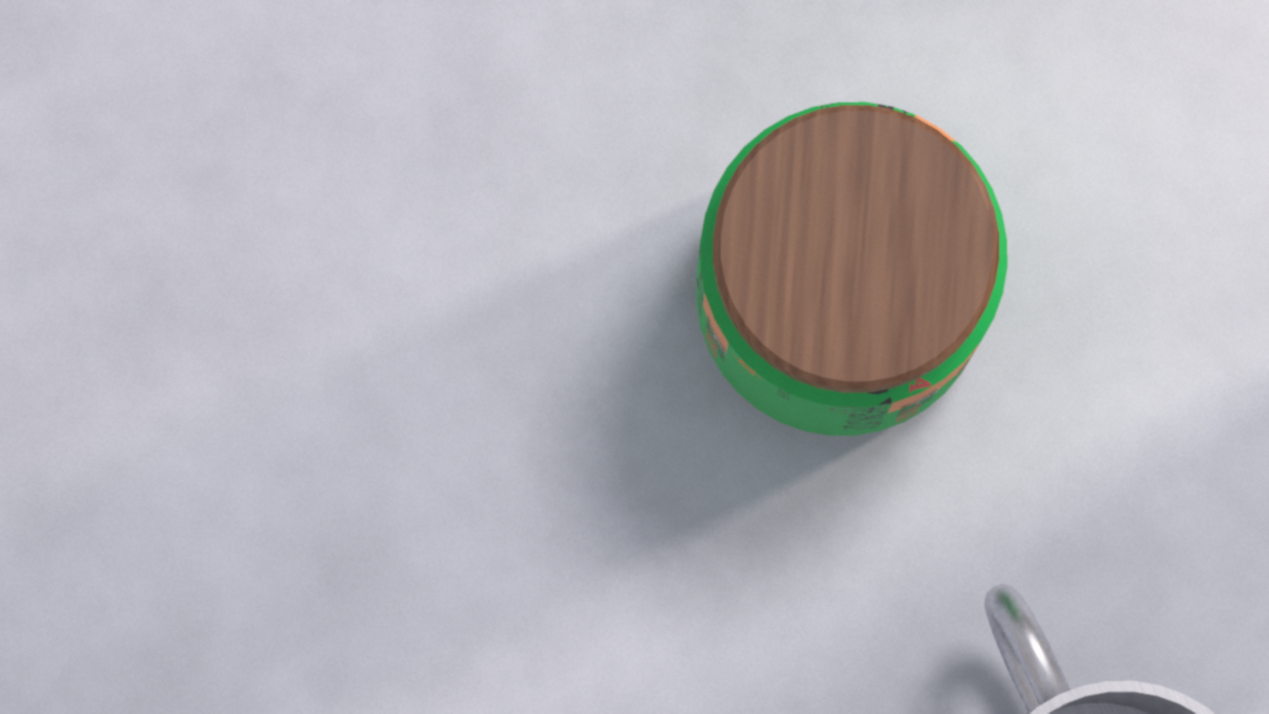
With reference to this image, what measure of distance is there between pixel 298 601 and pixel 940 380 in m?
0.219

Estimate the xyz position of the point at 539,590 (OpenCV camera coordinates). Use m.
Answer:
(-0.028, 0.070, 1.710)

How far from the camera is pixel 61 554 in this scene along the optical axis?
171.0cm

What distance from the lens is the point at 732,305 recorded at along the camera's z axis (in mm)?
1599

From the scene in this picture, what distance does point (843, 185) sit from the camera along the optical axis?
1602 mm

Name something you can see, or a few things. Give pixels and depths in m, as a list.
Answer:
- jar (849,268): 1.600 m

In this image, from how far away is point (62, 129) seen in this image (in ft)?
5.654

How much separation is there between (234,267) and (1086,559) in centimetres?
27.0

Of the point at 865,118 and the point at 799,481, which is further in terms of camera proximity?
the point at 799,481

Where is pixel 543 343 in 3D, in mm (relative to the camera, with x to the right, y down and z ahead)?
(-27, -4, 1717)

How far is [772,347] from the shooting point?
1.598 metres

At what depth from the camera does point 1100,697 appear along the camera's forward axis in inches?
65.42

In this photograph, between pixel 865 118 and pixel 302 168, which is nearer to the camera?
pixel 865 118

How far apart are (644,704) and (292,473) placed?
12.6cm

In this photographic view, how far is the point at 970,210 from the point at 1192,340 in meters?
0.142

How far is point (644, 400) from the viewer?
171.6 centimetres

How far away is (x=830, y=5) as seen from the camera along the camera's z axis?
1.728 metres
